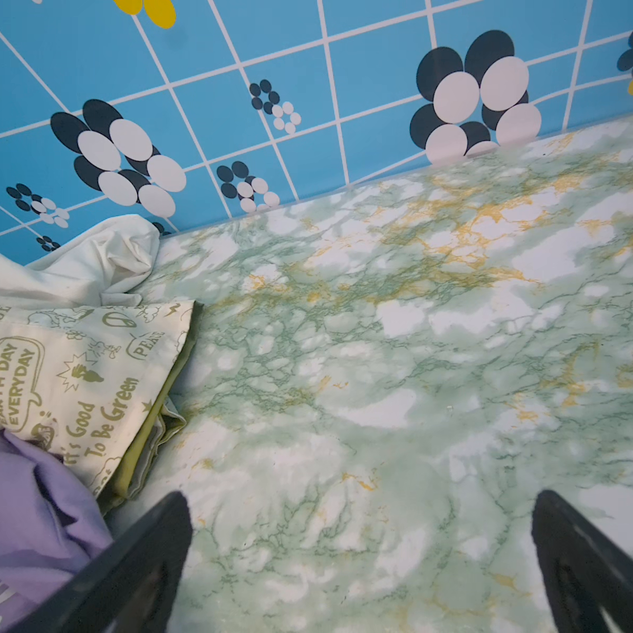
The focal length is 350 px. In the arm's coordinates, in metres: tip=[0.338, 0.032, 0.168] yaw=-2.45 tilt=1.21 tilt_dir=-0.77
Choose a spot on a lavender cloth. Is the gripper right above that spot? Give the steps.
Lavender cloth: at (34, 533)
Spot straight below the gripper: (428, 584)
Offset right in the image ~ -0.272 m
Offset up in the image ~ 0.033 m
Image right, in the arm's axes = (cos(yaw), sin(yaw)) = (cos(-2.45), sin(-2.45)) = (-0.770, -0.638)
Image up, in the arm's axes = (-sin(yaw), cos(yaw)) = (0.638, -0.770)
Move = offset right * image right + offset up * image up = -0.272 * (-0.770, -0.638) + 0.033 * (0.638, -0.770) = (0.230, 0.148) m
New position = tip + move = (0.338, 0.032) + (0.230, 0.148) = (0.568, 0.180) m
Length of the move = sqrt(0.230**2 + 0.148**2) = 0.274 m
Lined up (within 0.02 m)? 0.274 >= 0.02, so no
